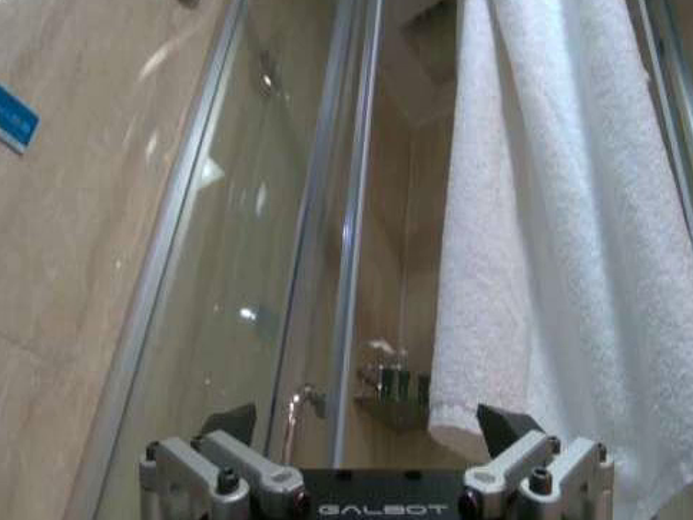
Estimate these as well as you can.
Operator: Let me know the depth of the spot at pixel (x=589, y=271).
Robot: 17.2 in
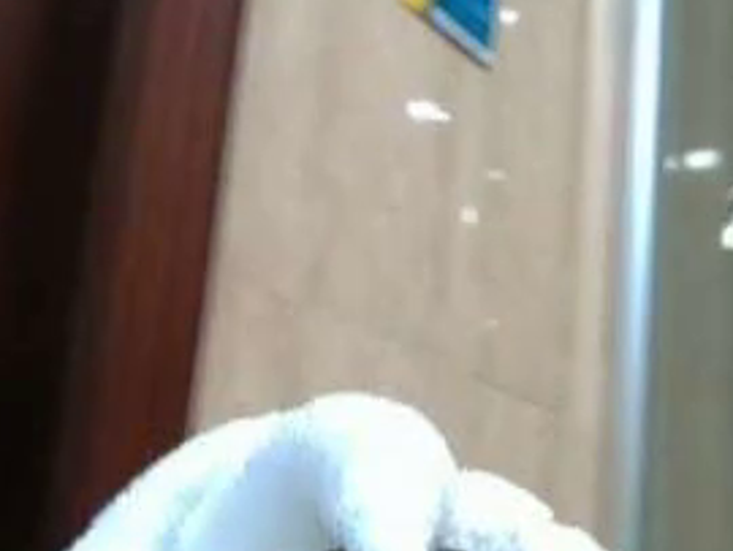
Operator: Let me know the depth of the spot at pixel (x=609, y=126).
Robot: 37.5 in
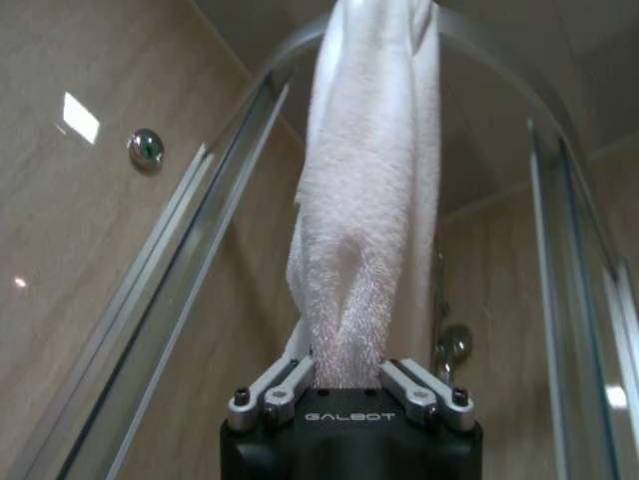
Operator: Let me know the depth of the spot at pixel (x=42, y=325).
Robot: 28.5 in
